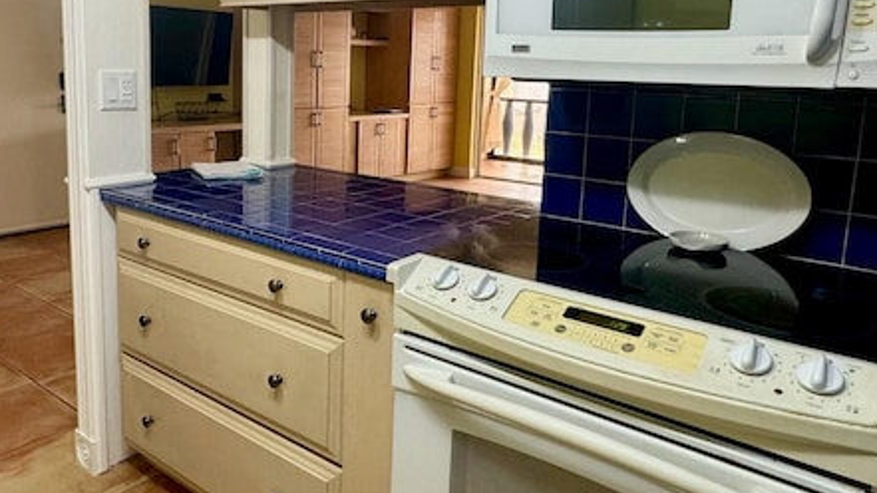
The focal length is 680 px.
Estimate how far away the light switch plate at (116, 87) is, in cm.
192.3
